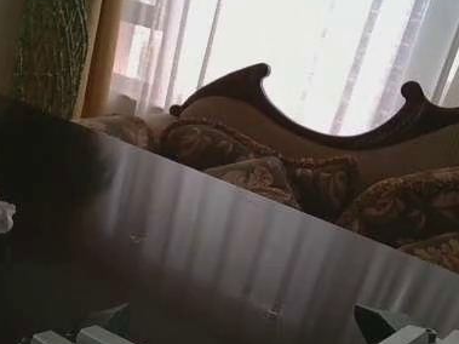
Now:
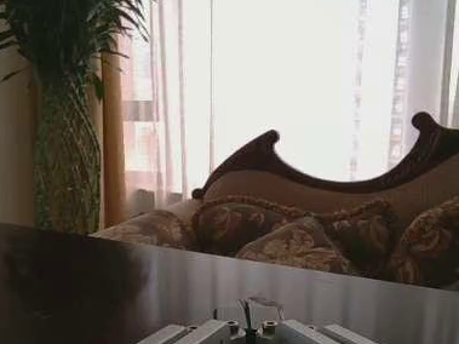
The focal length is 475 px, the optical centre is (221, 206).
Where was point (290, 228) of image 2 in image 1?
[254, 163]
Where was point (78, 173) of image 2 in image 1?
[60, 60]
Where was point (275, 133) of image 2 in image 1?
[266, 68]
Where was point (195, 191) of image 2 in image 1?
[173, 107]
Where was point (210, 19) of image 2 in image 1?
out of view
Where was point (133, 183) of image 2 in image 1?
[118, 87]
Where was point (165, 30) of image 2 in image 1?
out of view
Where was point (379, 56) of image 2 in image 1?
[392, 16]
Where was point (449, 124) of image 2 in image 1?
[441, 101]
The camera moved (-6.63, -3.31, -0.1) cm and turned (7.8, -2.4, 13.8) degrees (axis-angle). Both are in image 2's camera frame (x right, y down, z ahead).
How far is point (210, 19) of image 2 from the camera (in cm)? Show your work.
Match in image 1: out of view, so can't triangulate
Depth by eye ≈ 245.2 cm
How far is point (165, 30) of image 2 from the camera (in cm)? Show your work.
Match in image 1: out of view, so can't triangulate
Depth by eye ≈ 258.1 cm
